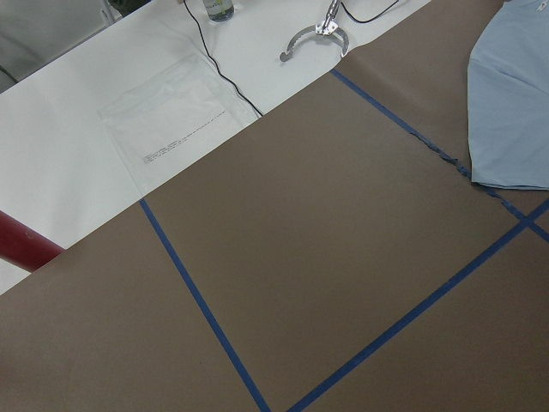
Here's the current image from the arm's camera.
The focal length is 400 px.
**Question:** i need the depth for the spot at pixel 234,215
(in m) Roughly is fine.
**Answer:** Estimated at 0.61 m.

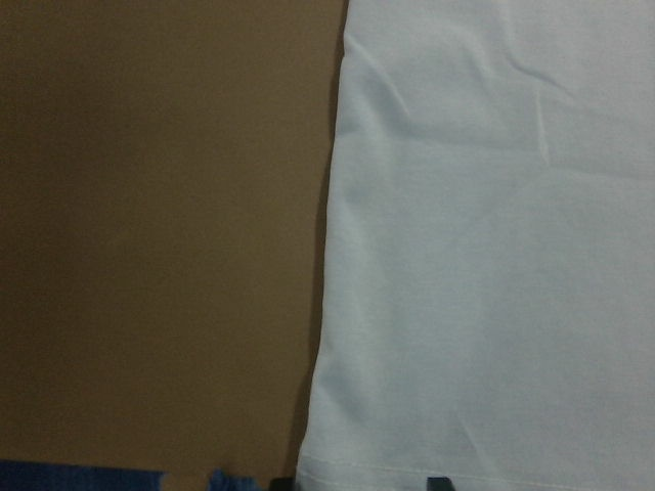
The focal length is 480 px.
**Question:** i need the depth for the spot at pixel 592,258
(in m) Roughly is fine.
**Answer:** Estimated at 0.18 m.

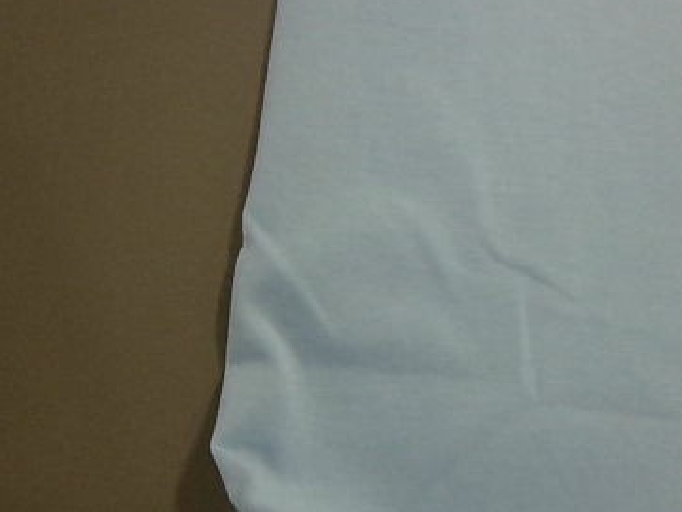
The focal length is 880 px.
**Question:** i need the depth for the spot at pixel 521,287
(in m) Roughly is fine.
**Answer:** Estimated at 0.23 m.

